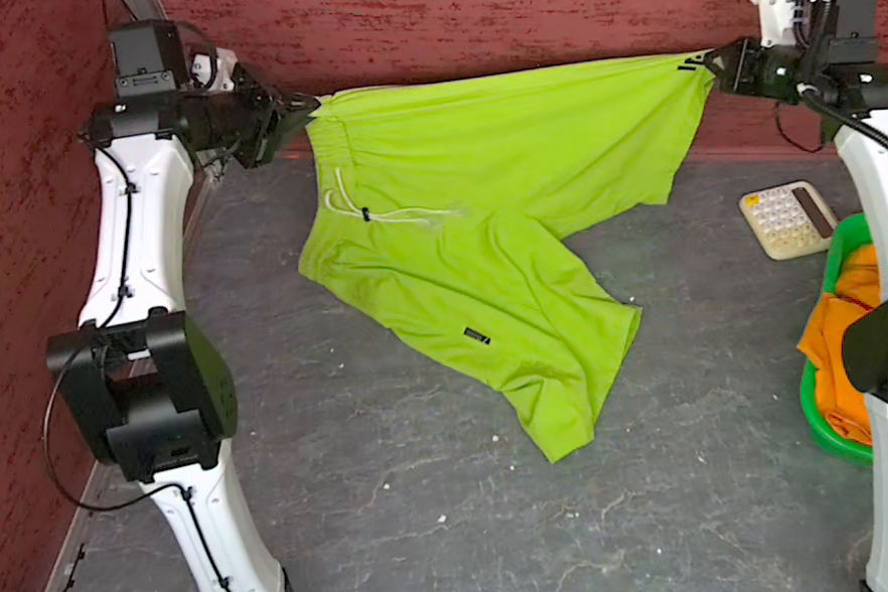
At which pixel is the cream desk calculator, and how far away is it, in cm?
(789, 220), 113.9 cm
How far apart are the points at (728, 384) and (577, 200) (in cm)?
32.6
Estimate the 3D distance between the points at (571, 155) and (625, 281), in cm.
22.4
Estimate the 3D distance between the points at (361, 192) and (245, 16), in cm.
33.5
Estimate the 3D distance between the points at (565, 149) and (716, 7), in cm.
31.7
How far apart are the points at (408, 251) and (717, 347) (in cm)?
45.7
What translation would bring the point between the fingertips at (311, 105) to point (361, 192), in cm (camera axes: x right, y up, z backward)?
2.9, -9.9, -13.1
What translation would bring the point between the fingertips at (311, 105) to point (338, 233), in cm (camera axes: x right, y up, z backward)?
-1.2, -15.4, -16.6
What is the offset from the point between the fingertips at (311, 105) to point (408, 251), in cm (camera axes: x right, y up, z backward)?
8.5, -18.0, -17.5
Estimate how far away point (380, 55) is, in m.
1.122
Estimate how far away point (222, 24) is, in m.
1.085
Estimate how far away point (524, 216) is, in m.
1.040
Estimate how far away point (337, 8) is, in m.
1.058
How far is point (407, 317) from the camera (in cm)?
102.9
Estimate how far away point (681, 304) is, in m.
1.068
